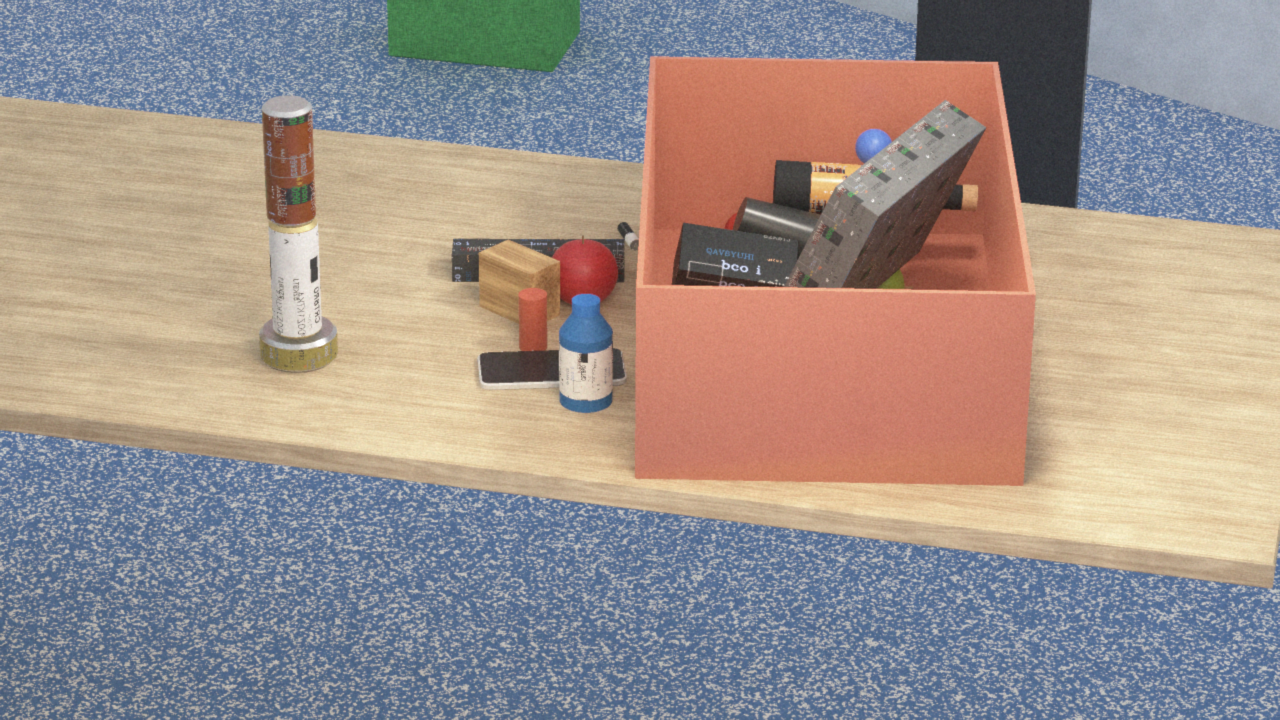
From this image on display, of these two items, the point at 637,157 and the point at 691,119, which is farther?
the point at 637,157

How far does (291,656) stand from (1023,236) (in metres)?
1.499

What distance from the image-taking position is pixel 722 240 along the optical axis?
3919 mm

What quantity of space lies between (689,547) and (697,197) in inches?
38.75

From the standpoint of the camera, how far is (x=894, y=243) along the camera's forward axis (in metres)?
3.837

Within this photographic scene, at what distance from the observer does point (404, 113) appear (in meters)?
6.385

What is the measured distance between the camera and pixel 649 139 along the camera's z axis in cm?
387.7

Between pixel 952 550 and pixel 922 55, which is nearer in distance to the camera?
pixel 952 550

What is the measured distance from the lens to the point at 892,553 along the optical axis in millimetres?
5020

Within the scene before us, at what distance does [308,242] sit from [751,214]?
518 mm

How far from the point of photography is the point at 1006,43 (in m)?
5.310

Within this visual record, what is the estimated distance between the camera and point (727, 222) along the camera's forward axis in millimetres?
4083

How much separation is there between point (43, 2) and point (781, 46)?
143.3 cm

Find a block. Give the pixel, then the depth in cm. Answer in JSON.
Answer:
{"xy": [514, 276], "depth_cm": 394.2}

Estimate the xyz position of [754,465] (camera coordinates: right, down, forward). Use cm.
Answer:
(11.8, 10.9, 364.5)

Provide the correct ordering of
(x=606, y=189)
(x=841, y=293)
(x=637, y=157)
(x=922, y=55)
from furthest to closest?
(x=637, y=157) > (x=922, y=55) > (x=606, y=189) > (x=841, y=293)

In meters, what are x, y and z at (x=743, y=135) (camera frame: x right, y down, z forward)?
(0.120, -0.261, 4.121)

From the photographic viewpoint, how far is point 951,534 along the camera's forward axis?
11.754 ft
